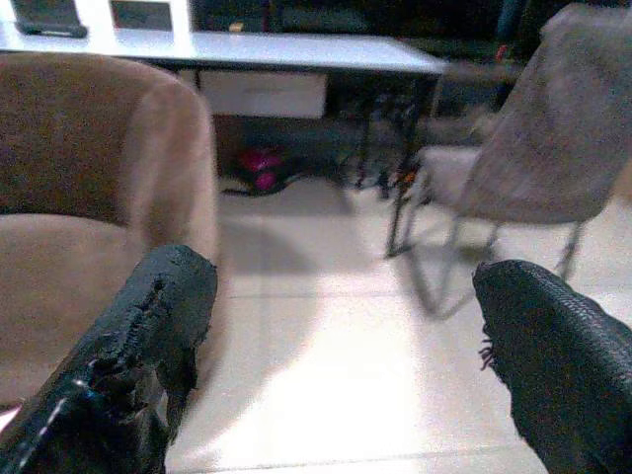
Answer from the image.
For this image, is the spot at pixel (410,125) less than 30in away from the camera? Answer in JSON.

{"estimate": false}

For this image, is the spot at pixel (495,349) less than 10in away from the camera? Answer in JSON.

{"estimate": true}

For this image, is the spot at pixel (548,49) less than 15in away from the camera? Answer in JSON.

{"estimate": false}

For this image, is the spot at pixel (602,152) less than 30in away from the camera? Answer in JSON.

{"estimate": false}

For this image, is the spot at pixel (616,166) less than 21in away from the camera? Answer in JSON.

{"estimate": false}

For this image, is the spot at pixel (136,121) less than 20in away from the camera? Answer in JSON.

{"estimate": false}

